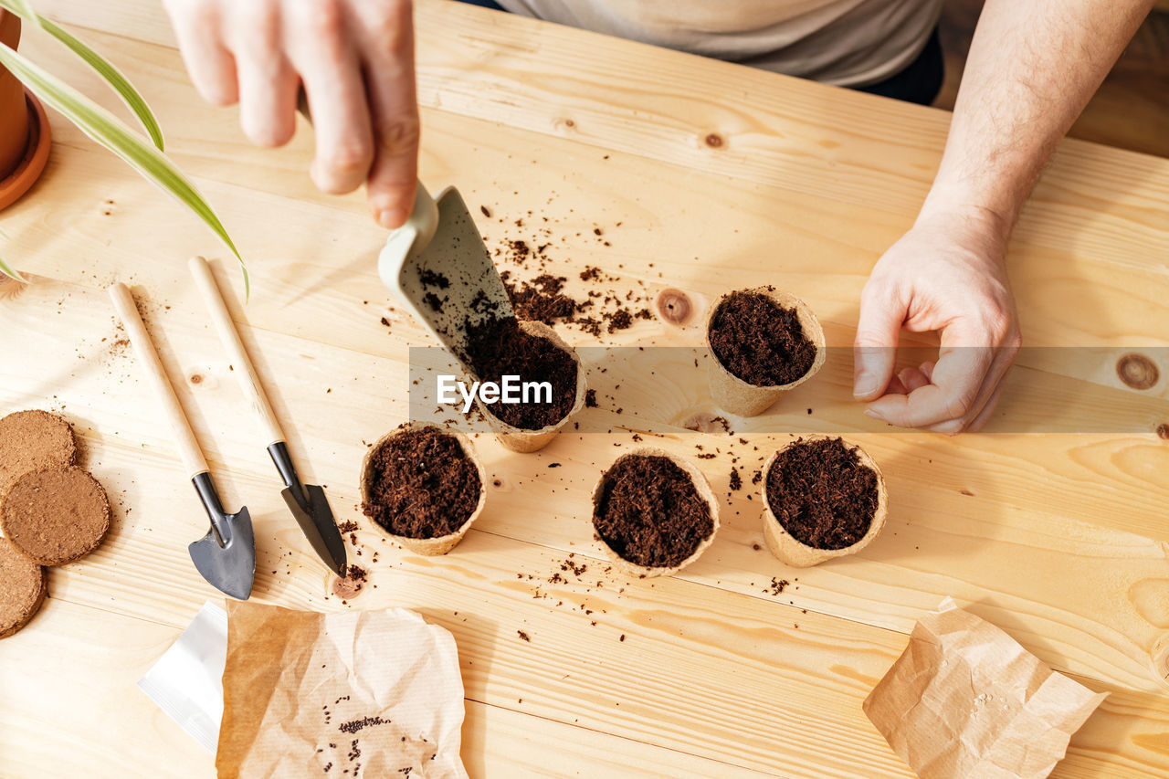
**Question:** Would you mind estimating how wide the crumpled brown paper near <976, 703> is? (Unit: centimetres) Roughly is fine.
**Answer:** Approximately 11 centimetres.

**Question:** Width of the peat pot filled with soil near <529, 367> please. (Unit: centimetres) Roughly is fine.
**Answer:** Looks like 7 centimetres.

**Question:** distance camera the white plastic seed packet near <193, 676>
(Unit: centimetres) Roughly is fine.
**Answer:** 45 centimetres from the camera.

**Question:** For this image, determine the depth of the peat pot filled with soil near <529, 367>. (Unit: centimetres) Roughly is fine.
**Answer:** Its depth is about 48 centimetres.

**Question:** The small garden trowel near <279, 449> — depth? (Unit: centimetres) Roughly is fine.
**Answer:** Maybe 49 centimetres.

